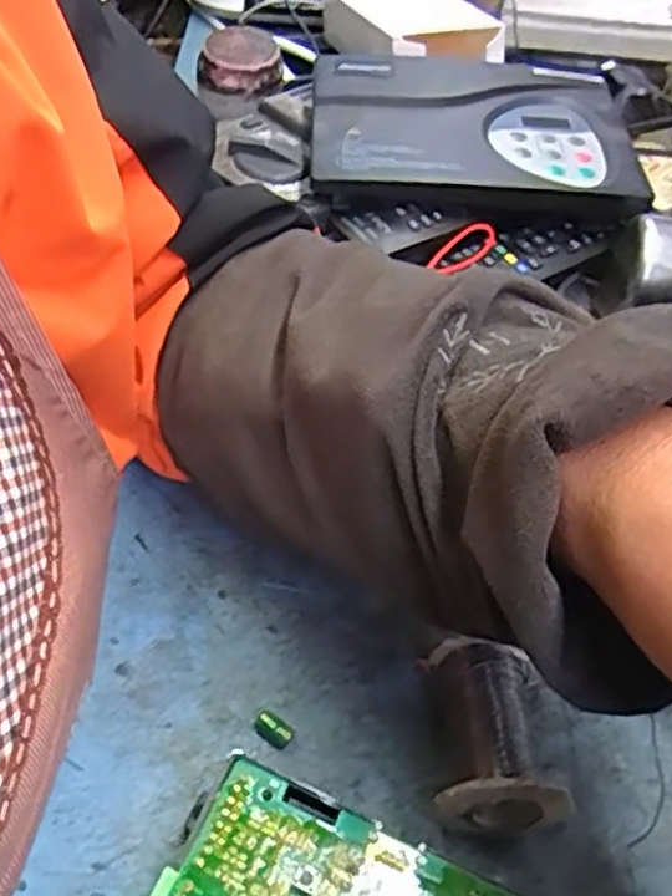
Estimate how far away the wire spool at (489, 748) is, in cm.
30.2
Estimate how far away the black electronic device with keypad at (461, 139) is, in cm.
52.8
